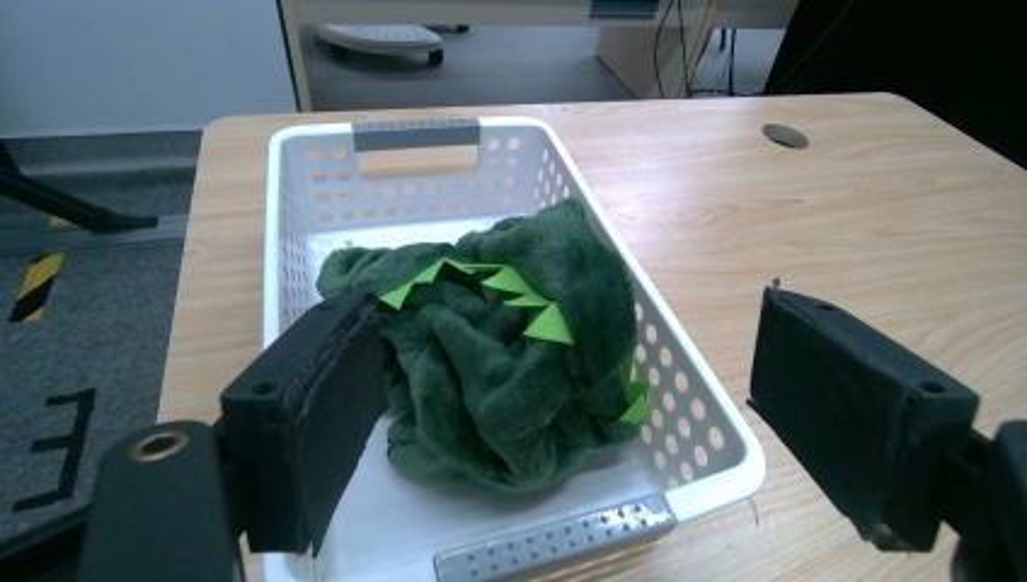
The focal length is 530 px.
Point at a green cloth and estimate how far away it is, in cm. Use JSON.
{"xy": [507, 401], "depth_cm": 19.0}
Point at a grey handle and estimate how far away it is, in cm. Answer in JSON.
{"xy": [379, 137], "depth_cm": 32.1}
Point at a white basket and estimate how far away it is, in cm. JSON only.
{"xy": [412, 532], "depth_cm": 23.1}
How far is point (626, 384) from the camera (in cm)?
26.1
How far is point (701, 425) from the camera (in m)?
0.222
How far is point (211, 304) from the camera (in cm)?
30.4
